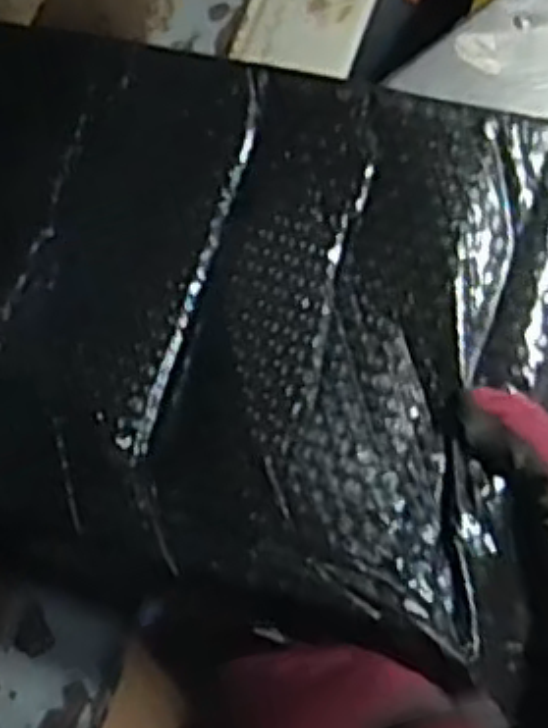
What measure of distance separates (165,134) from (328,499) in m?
0.175

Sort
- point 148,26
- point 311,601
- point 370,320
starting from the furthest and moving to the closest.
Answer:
point 148,26, point 370,320, point 311,601

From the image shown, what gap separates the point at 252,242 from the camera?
0.466 metres

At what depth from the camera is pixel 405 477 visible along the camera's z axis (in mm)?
436

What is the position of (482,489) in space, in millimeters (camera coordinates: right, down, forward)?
(80, 49, 436)

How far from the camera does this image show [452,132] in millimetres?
467

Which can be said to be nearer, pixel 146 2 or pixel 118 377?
pixel 118 377

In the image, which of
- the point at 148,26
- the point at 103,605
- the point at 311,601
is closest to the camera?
the point at 311,601

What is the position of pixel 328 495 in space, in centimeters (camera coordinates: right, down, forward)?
(2.1, 5.0, 42.5)

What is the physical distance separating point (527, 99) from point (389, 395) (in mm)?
237

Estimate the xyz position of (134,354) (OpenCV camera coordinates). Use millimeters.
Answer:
(-58, -4, 452)

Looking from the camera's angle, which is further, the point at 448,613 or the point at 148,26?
the point at 148,26

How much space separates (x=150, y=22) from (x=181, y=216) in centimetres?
27.2

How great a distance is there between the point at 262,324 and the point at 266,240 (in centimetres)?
3.9

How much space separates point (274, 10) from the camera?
0.662 meters

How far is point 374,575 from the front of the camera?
41.5cm

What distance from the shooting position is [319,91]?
0.479m

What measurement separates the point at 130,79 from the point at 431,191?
14.3 centimetres

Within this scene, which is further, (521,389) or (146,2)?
(146,2)

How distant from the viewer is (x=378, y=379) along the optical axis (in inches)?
17.72

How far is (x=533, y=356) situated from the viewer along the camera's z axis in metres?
0.452

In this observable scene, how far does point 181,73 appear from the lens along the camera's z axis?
0.487 metres

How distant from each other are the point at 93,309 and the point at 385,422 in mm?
130
